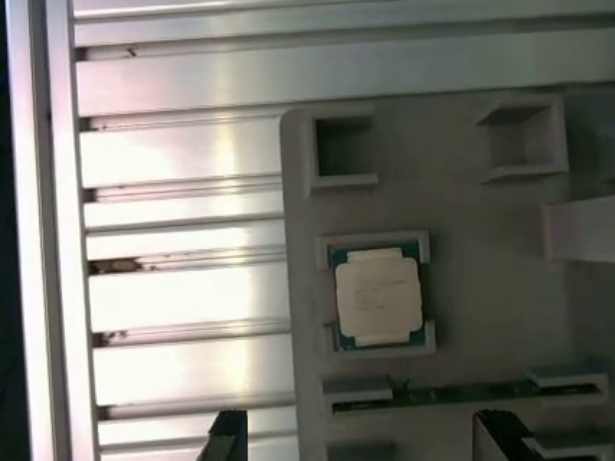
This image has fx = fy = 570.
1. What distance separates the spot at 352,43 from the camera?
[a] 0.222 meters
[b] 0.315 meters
[b] 0.315 meters
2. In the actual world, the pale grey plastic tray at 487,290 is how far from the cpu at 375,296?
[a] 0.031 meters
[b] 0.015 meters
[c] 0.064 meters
[c] 0.064 meters
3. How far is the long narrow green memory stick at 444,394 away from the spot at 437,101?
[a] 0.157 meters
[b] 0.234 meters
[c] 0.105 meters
[a] 0.157 meters
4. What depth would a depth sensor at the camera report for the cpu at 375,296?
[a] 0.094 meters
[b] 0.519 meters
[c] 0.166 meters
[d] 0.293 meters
[d] 0.293 meters
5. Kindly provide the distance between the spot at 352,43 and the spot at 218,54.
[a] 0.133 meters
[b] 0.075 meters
[b] 0.075 meters
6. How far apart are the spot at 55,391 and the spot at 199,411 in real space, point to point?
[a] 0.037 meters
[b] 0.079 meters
[b] 0.079 meters
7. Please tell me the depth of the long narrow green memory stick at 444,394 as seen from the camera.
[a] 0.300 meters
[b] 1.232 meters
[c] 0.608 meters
[a] 0.300 meters
